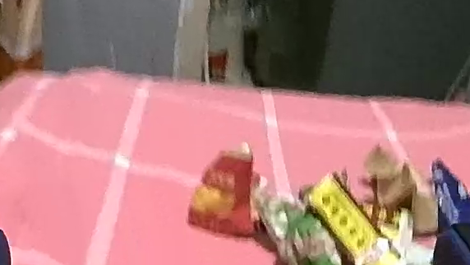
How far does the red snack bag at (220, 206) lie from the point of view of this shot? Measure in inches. Its depth is about 10.5in.
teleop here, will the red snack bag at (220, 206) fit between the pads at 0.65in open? No
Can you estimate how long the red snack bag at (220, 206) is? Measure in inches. I'd put the red snack bag at (220, 206) at 1.7in.
